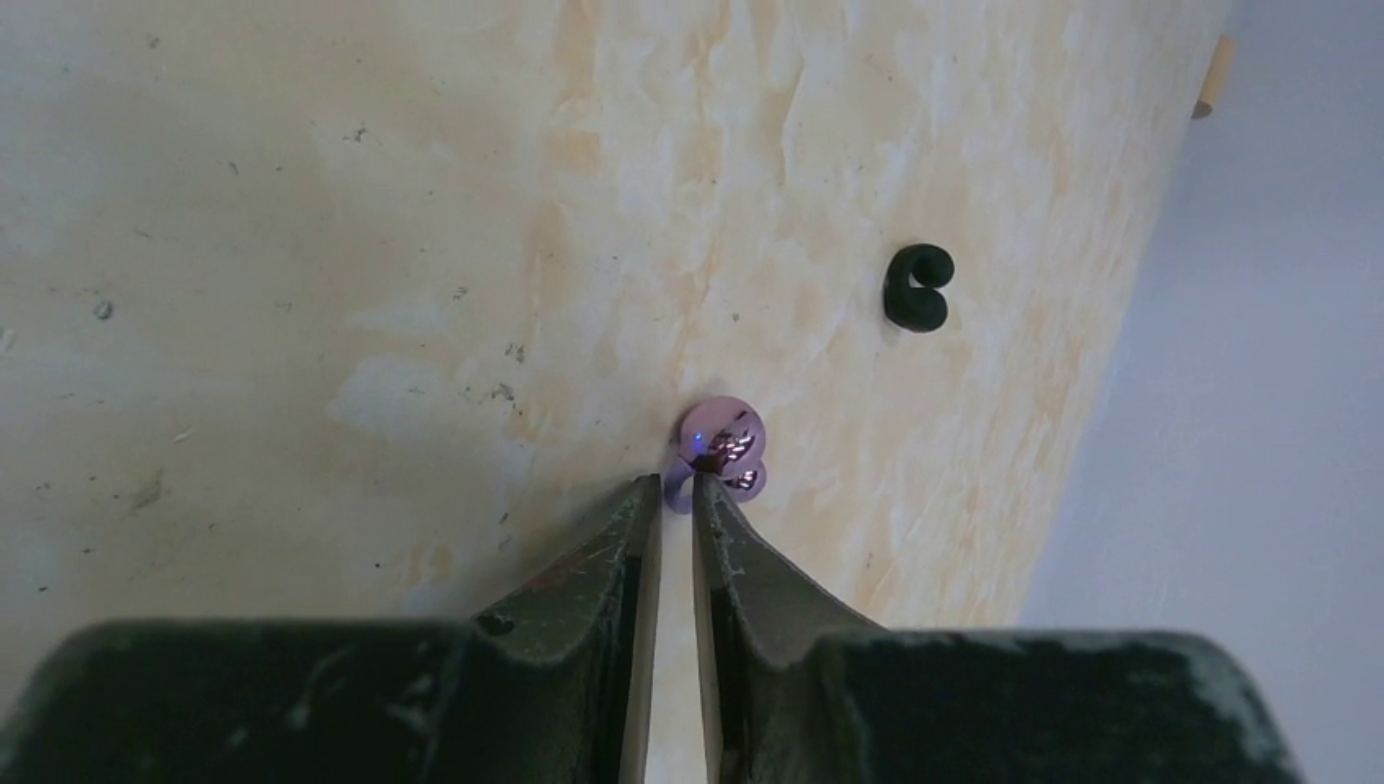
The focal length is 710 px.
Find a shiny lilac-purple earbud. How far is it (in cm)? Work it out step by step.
Position in the image: (723, 440)
Edge pixels: (673, 455), (762, 455)
Span in the image = 762 - 673 = 89 px
Physical span: about 2.0 cm
Distance = focal length * physical span / span in the image = 710 * 2.0 / 89 = 16.0 cm
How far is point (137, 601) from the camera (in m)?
0.087
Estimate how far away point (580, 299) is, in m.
0.127
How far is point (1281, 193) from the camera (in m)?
0.467
